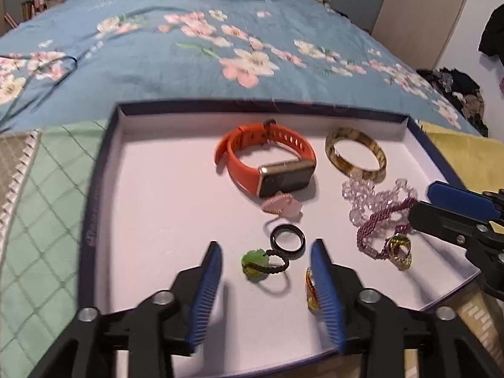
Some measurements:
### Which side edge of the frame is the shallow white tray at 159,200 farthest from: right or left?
Right.

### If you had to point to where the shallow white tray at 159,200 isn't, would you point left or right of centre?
Right.

